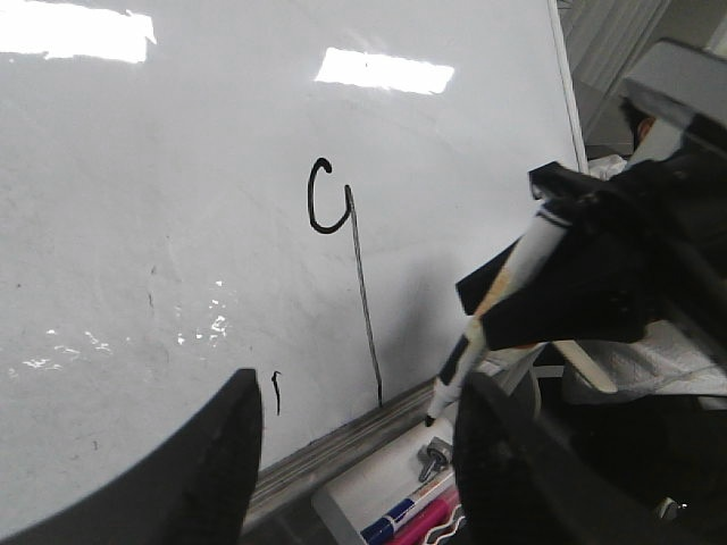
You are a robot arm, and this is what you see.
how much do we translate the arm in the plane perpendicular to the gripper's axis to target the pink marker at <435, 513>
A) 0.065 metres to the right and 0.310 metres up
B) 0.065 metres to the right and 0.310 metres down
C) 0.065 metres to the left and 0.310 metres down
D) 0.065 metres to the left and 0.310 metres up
B

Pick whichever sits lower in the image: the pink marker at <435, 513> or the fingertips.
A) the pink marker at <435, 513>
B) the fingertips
A

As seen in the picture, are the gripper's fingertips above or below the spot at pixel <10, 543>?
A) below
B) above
B

